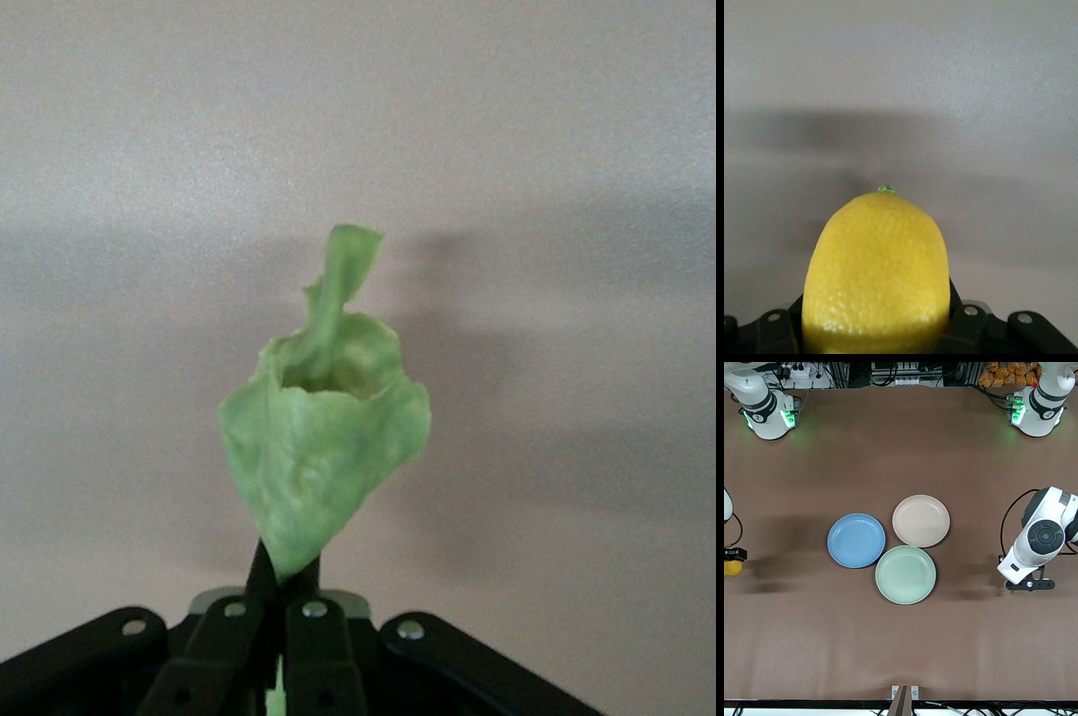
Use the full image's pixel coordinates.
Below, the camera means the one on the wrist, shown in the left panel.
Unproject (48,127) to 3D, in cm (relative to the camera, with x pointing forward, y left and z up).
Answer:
(22.4, 12.4, 9.2)

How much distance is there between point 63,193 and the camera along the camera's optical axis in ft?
0.753

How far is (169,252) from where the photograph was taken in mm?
230

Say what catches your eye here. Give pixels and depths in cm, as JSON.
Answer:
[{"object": "pale green lettuce leaf", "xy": [324, 445], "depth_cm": 12.6}]

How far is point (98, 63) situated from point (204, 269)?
0.288 ft

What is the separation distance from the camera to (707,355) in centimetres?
21.6

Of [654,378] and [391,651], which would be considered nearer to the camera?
[391,651]

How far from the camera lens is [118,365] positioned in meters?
0.244

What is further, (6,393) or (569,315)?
(6,393)

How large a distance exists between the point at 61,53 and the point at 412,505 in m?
0.227

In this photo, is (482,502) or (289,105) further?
(482,502)

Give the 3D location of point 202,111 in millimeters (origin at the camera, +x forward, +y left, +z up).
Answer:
(216, 59, 94)

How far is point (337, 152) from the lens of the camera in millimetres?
214

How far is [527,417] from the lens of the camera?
9.01 inches

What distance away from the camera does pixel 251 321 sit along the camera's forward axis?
9.15 inches

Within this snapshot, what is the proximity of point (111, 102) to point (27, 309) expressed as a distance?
0.095 metres

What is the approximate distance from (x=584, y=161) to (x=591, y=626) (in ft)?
0.612

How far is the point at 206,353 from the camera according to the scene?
0.780 feet
